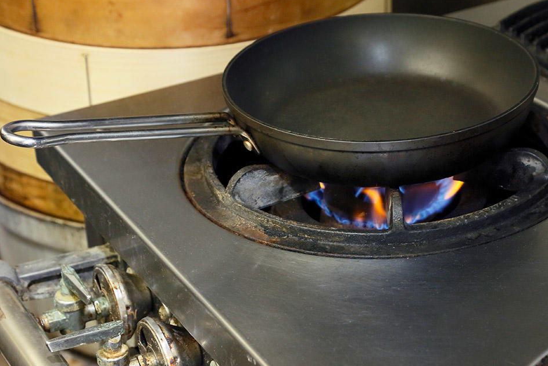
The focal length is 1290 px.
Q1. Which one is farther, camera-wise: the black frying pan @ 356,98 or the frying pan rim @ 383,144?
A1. The black frying pan

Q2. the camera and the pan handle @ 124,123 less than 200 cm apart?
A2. Yes

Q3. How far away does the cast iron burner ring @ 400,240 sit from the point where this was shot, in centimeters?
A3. 100 cm

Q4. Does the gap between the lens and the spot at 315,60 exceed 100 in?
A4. No

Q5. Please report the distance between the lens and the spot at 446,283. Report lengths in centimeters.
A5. 96 cm

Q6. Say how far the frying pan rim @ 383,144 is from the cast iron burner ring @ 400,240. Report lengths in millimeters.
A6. 79 mm

